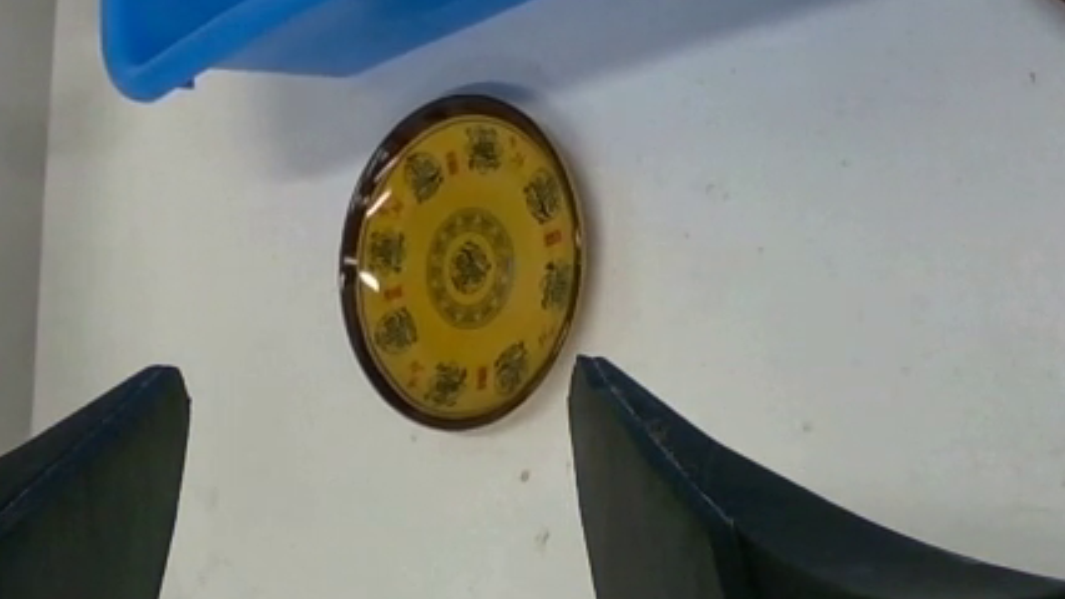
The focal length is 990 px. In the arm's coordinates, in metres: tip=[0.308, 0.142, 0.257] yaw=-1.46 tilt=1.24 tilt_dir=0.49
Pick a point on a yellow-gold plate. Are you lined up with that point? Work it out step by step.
Yellow-gold plate: pixel (465, 223)
Spot straight below the gripper: (949, 412)
Error right in the picture ~ -0.196 m
Error up in the picture ~ 0.092 m
Picture right, in the arm's axes = (cos(yaw), sin(yaw)) = (cos(-1.46), sin(-1.46)) = (0.111, -0.994)
Picture up, in the arm's axes = (-sin(yaw), cos(yaw)) = (0.994, 0.111)
Move = error right * picture right + error up * picture up = -0.196 * (0.111, -0.994) + 0.092 * (0.994, 0.111) = (0.070, 0.205) m
Goal = tip + move = (0.308, 0.142) + (0.070, 0.205) = (0.378, 0.347) m
Distance to move = sqrt(0.070**2 + 0.205**2) = 0.217 m
Lined up (within 0.02 m)? 0.217 >= 0.02, so no
